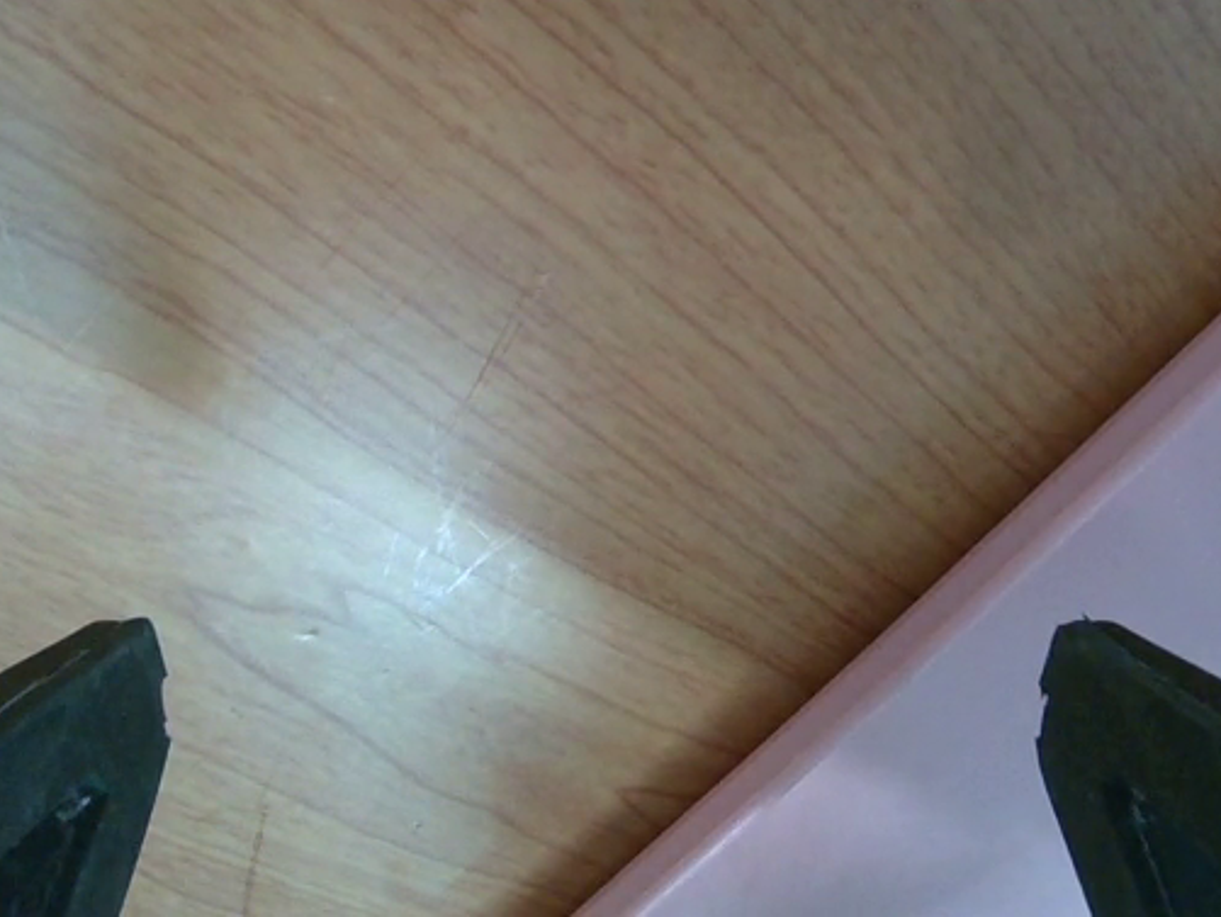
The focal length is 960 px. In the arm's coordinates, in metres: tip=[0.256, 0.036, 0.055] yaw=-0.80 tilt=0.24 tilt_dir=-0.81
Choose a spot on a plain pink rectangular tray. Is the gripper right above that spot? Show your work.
Plain pink rectangular tray: pixel (1214, 521)
Spot straight below the gripper: (530, 459)
Offset right in the picture ~ 0.119 m
Offset up in the picture ~ -0.028 m
Picture right, in the arm's axes = (cos(yaw), sin(yaw)) = (cos(-0.80), sin(-0.80)) = (0.697, -0.717)
Picture up, in the arm's axes = (-sin(yaw), cos(yaw)) = (0.717, 0.697)
Move = offset right * picture right + offset up * picture up = 0.119 * (0.697, -0.717) + (-0.028) * (0.717, 0.697) = (0.063, -0.105) m
Goal = tip + move = (0.256, 0.036) + (0.063, -0.105) = (0.319, -0.069) m
Distance to move = sqrt(0.063**2 + (-0.105)**2) = 0.122 m
Lined up (within 0.02 m)? 0.122 >= 0.02, so no
